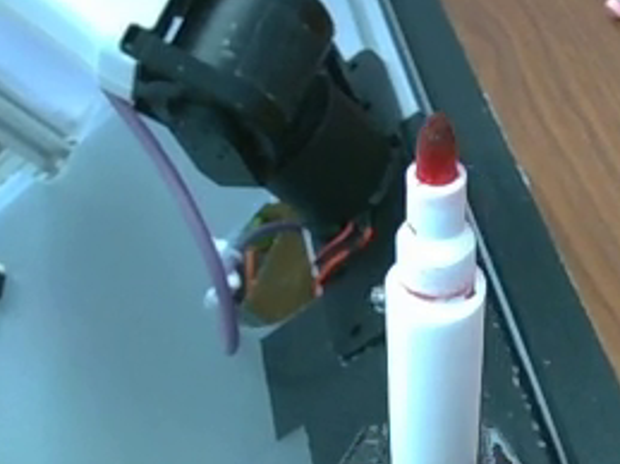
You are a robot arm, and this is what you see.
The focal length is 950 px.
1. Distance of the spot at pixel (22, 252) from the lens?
It's 748 millimetres away.
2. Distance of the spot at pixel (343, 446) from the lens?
It's 427 millimetres away.
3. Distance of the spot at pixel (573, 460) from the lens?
It's 352 millimetres away.
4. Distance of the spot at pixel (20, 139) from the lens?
It's 775 millimetres away.
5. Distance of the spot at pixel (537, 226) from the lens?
It's 427 millimetres away.
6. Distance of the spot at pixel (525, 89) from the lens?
It's 478 millimetres away.
